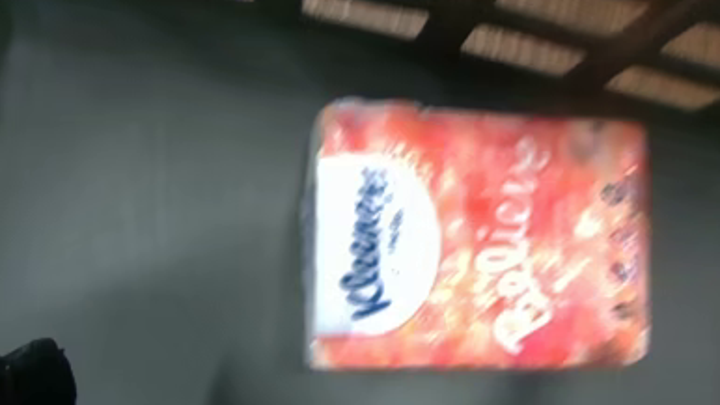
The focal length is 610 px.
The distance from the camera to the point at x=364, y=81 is 14.6cm.
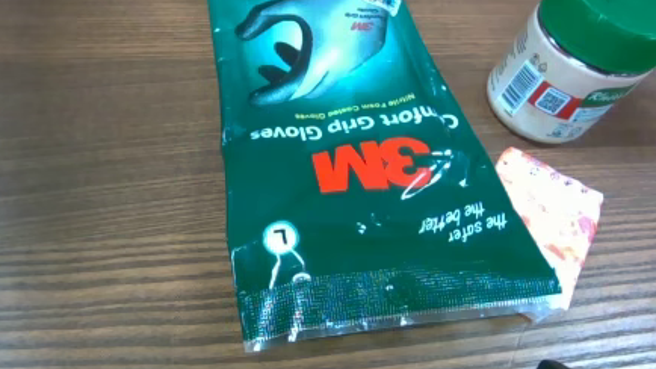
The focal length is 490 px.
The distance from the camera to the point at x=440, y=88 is 28.3cm.
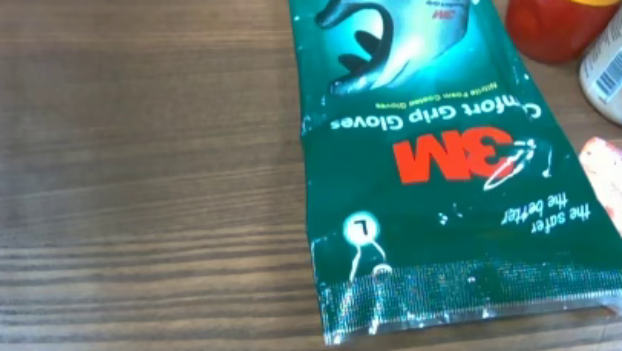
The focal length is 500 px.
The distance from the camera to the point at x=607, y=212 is 22.6cm.
